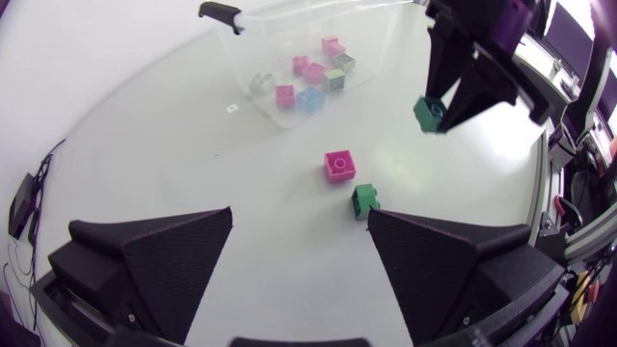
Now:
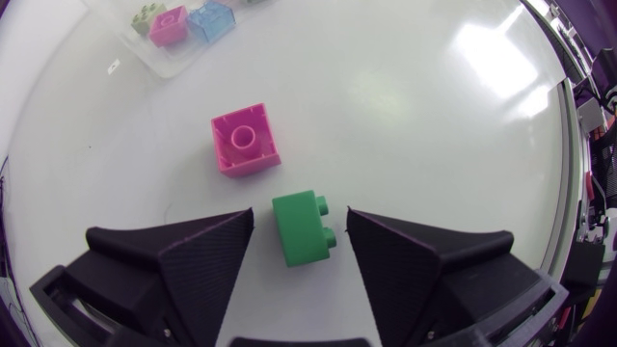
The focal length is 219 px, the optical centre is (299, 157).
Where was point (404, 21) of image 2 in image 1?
hidden
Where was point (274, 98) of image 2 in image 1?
[349, 149]
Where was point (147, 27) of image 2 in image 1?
[262, 90]
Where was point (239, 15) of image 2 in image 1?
[326, 100]
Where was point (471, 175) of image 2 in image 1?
[449, 193]
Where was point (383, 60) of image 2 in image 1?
[402, 133]
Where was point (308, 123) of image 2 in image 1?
[366, 162]
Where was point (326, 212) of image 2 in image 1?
[377, 194]
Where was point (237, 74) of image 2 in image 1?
[329, 134]
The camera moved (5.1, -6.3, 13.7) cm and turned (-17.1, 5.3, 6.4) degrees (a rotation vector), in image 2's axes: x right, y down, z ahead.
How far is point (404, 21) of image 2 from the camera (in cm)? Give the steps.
Match in image 1: hidden, so can't triangulate
Depth: about 16.7 cm
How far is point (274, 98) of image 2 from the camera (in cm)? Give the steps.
Match in image 1: (349, 149)
Lens distortion: small
Corrected for the turn = (349, 149) rotated by (17.1, -5.3, -6.4) degrees = (325, 77)
Parallax in x = 325 - 274 = 51 px
Pixels from centre = 325 - 299 = 26 px
Depth = (focal length * move right - pixels from centre * move ahead) / parallax = (219 * 5.1 - 26 * 13.7) / 51 = (1116.9 - 356.2) / 51 = 760.7 / 51 = 14.9 cm
